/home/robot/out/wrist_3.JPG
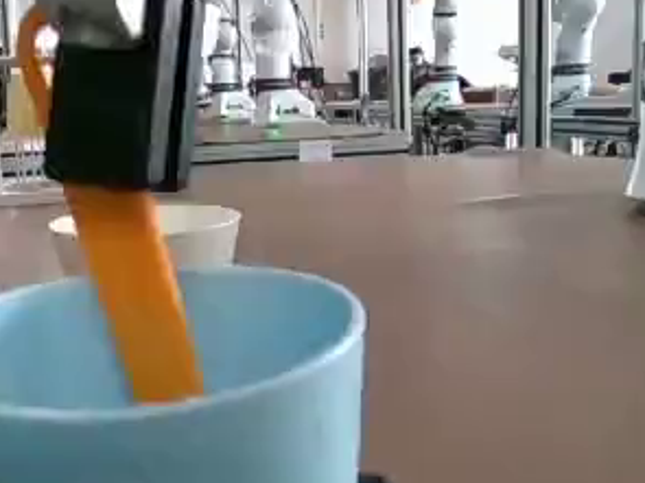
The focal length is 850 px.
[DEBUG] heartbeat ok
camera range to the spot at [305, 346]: 151 mm
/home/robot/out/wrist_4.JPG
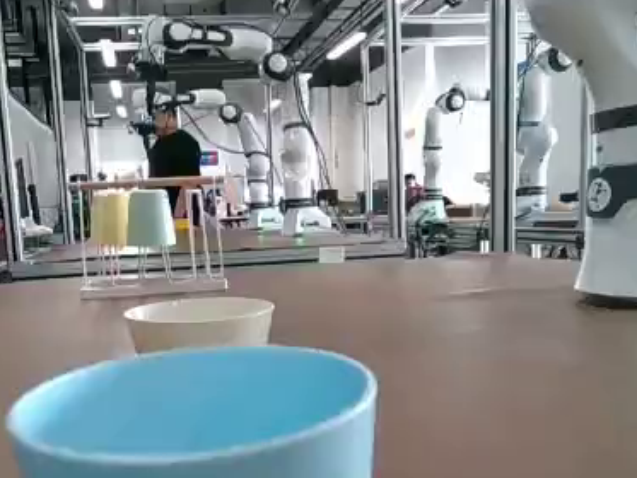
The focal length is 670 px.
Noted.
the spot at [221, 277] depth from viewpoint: 1123 mm
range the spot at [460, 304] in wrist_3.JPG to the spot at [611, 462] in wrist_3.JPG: 198 mm
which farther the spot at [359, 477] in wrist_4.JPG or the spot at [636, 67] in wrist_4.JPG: the spot at [636, 67] in wrist_4.JPG
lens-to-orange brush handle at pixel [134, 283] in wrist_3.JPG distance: 143 mm
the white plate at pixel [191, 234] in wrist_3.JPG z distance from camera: 480 mm
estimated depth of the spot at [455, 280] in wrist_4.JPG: 1004 mm
